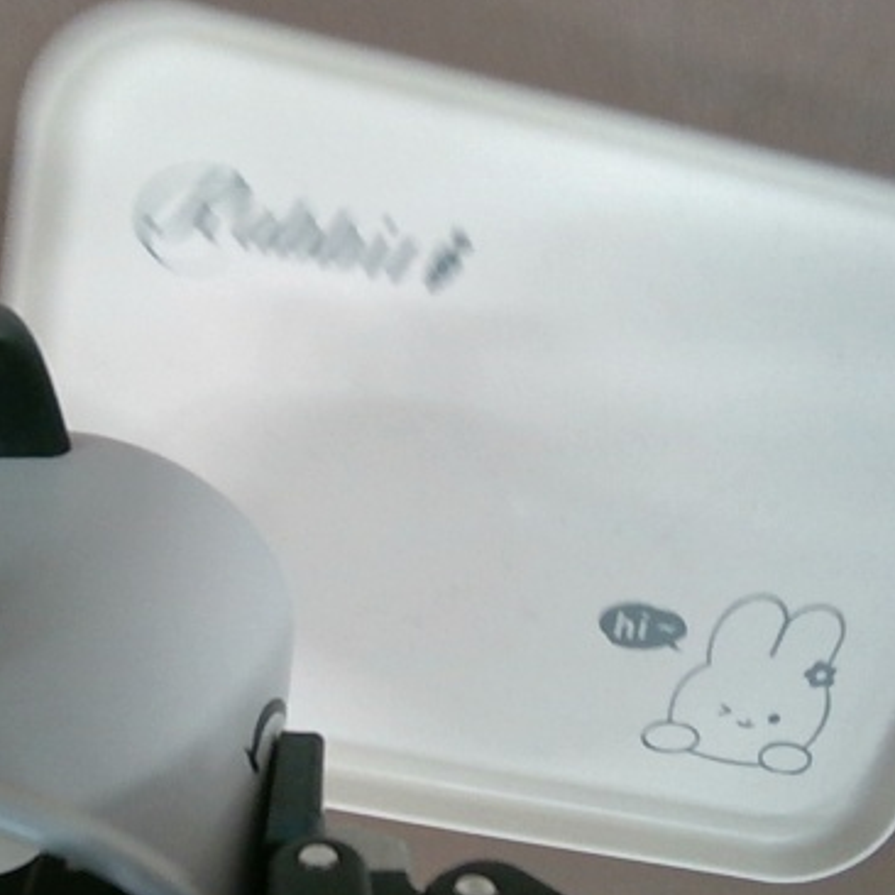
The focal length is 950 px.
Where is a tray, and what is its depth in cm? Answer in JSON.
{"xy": [659, 451], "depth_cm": 27.5}
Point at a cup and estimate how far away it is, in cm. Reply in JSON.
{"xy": [28, 659], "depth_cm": 12.1}
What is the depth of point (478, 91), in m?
0.240
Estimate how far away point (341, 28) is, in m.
0.236
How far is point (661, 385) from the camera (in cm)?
26.8
